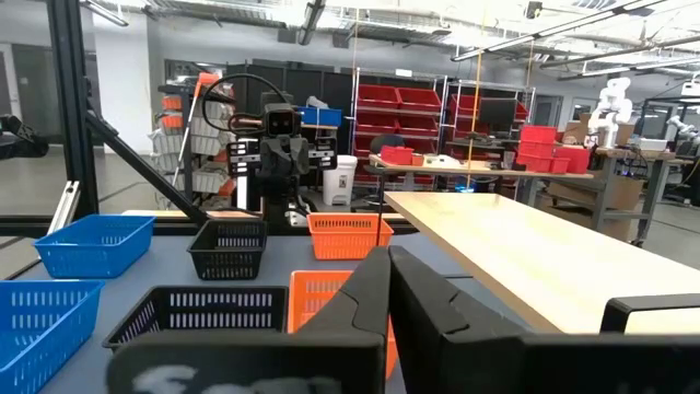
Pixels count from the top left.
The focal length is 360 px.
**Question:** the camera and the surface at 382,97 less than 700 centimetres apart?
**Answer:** Yes

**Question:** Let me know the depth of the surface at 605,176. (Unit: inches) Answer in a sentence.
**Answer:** Along the camera's viewing axis, the surface at 605,176 is 121.4 inches out.

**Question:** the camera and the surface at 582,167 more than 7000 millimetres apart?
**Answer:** No

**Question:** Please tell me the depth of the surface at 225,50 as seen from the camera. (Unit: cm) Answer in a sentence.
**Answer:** The camera sees the surface at 225,50 at a depth of 446.4 centimetres.

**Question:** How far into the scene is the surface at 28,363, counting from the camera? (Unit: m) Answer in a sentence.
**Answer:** The depth of the surface at 28,363 is 0.287 metres.

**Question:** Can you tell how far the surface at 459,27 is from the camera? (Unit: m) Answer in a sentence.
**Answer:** From the viewpoint of this photo, the surface at 459,27 is 4.262 metres away.

